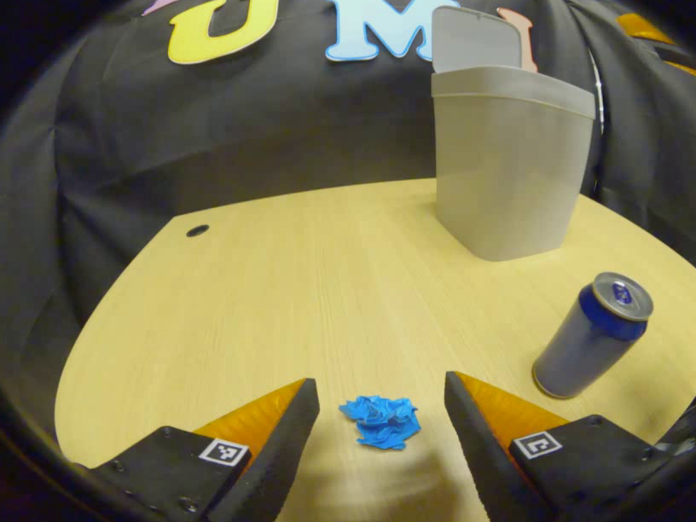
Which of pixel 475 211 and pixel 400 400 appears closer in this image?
pixel 400 400

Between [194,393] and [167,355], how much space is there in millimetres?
78

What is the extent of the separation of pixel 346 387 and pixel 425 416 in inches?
2.90

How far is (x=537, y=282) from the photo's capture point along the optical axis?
0.986 ft

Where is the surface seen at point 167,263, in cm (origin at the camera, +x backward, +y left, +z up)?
(-44.3, 34.8, -0.5)

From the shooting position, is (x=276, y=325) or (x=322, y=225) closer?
(x=276, y=325)

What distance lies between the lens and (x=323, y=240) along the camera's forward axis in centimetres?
45.1

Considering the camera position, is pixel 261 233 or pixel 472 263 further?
pixel 261 233

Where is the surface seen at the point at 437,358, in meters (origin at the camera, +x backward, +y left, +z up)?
(-0.230, -0.083, -0.104)

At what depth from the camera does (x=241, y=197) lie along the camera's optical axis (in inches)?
27.24

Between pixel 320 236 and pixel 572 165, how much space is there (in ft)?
1.406

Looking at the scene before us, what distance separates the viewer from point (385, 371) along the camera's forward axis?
0.743 feet

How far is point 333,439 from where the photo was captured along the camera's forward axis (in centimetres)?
17.1

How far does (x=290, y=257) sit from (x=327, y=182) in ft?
1.219

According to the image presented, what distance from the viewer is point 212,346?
0.877 feet

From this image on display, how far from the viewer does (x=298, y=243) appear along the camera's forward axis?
0.453 meters

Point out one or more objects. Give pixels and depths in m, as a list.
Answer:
- bench (307, 289): 0.343 m

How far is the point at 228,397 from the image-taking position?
0.688ft
